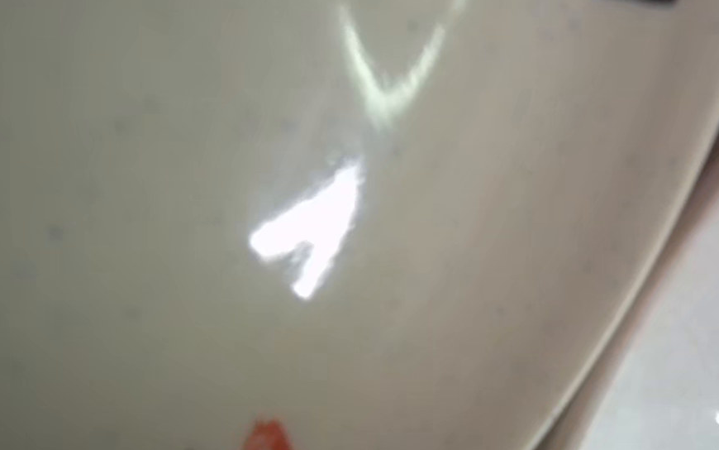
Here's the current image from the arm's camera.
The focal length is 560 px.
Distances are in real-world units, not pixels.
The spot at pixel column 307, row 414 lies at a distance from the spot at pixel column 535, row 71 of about 4.2 centimeters.
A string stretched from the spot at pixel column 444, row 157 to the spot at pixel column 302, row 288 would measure 1.9 centimeters.
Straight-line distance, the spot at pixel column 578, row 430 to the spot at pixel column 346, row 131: 4.9 centimeters.
